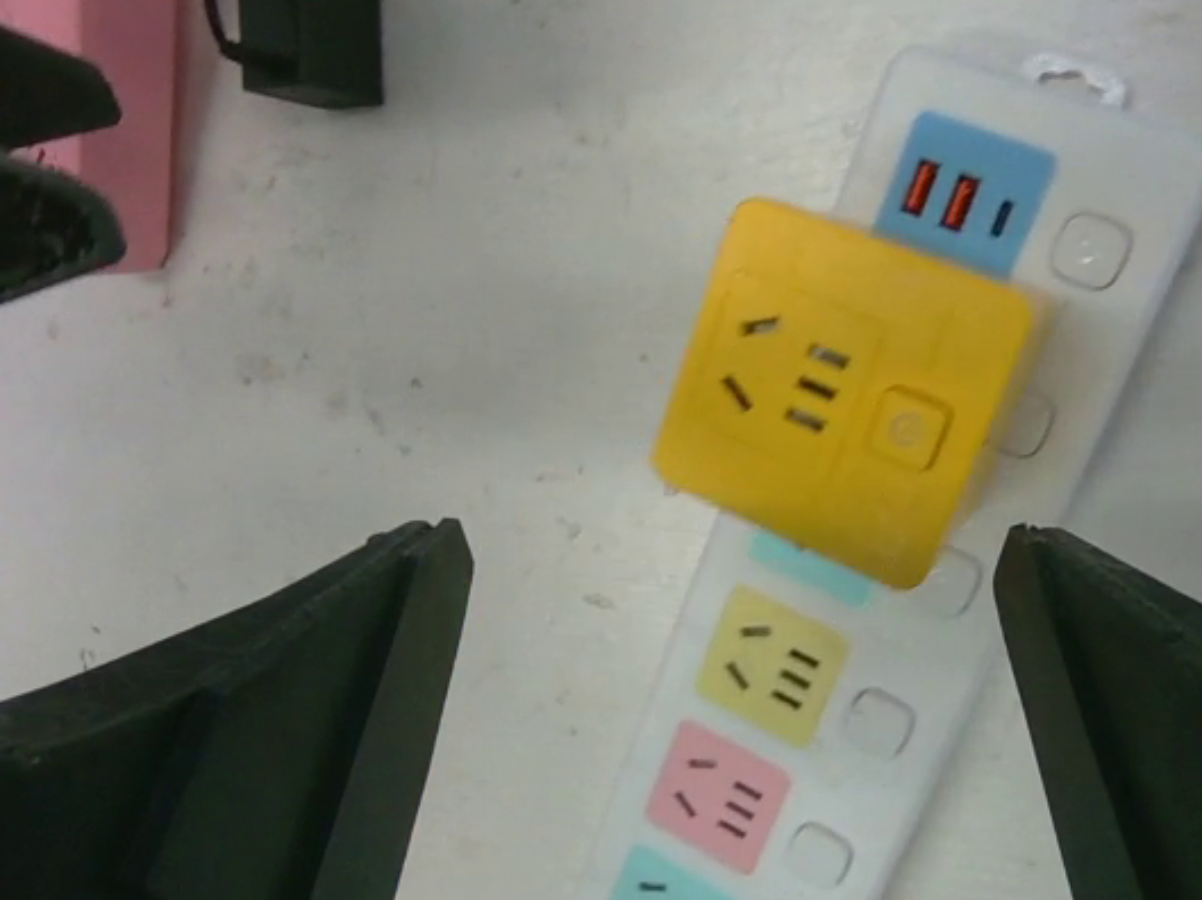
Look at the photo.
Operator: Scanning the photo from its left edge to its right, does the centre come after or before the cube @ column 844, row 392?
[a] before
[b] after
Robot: [a]
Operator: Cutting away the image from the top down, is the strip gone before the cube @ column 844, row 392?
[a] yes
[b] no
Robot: [b]
